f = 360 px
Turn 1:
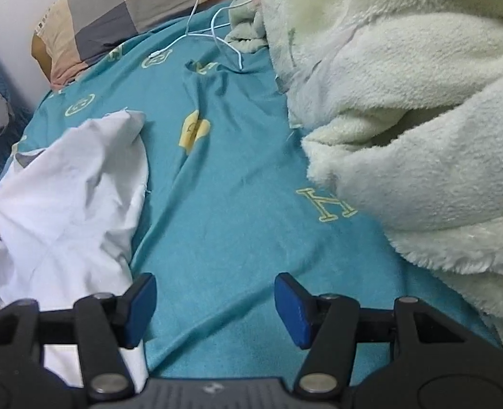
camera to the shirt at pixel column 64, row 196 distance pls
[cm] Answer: Approx. 32.9 cm.
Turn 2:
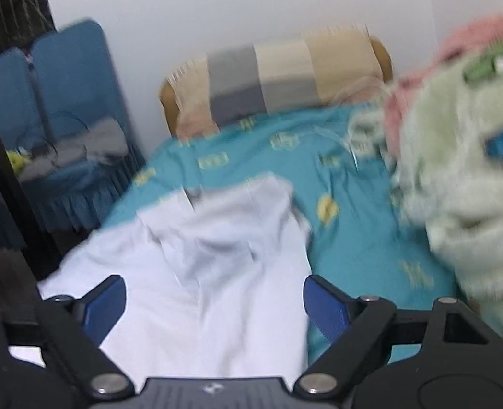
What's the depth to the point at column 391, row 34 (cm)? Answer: Approx. 117.5 cm.
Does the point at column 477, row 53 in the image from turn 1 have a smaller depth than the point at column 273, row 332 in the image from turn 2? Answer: Yes.
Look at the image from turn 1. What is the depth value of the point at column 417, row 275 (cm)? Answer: Approx. 22.5 cm.
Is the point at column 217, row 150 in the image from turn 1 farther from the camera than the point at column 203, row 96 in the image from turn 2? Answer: No.
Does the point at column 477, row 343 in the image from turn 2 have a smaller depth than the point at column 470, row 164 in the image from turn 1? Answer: Yes.
